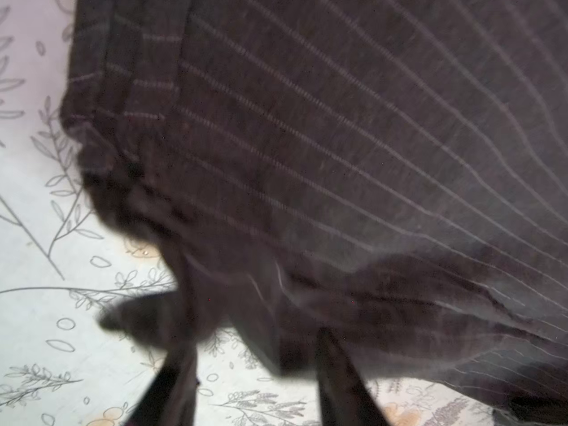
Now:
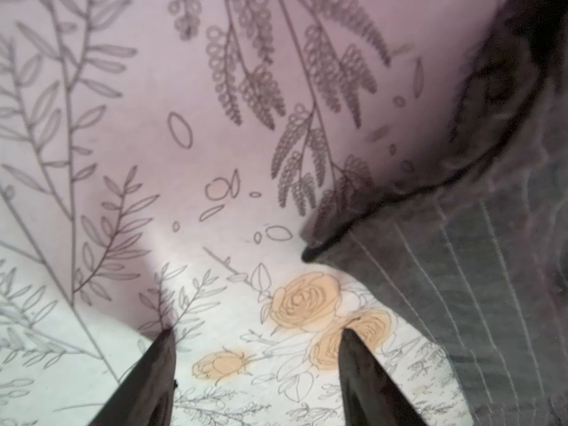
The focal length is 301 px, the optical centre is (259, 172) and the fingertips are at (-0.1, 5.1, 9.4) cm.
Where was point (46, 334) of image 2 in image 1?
out of view
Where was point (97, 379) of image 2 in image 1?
[24, 253]
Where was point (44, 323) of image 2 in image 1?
out of view
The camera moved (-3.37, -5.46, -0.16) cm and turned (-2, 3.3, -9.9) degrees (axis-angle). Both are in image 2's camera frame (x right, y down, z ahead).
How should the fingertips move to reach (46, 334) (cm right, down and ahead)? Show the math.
In image 1: out of view, so can't triangulate
Depth: about 8.1 cm
Right of the camera: about -5.7 cm
Down from the camera: about 4.1 cm
From the fingertips = (right, down, depth) - fingertips = (-5.7, 4.1, 8.1) - (-0.1, 5.1, 9.4) = (-5.6, -1.0, -1.3) cm
Would closing now pinch that exact spot? no
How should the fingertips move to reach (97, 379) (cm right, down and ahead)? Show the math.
In image 1: (24, 253)
Lens distortion: small
Corrected for the turn = (24, 253) rotated by (2, -3.3, 9.9) degrees = (-14, 201)
Parallax in y = 201 - 379 = -178 px
Pixels from centre = 201 - 172 = 29 px
Depth = (focal length * move down - pixels from centre * move ahead) / parallax = (301 * (-5.46) - 29 * (-0.16)) / (-178) = (-1643.46 - (-4.64)) / (-178) = -1638.82 / (-178) = 9.2 cm
Right of the camera: about -4.9 cm
Down from the camera: about 5.9 cm
From the fingertips = (right, down, depth) - fingertips = (-4.9, 5.9, 9.2) - (-0.1, 5.1, 9.4) = (-4.8, 0.8, -0.2) cm
Would closing now pinch that exact spot? maybe
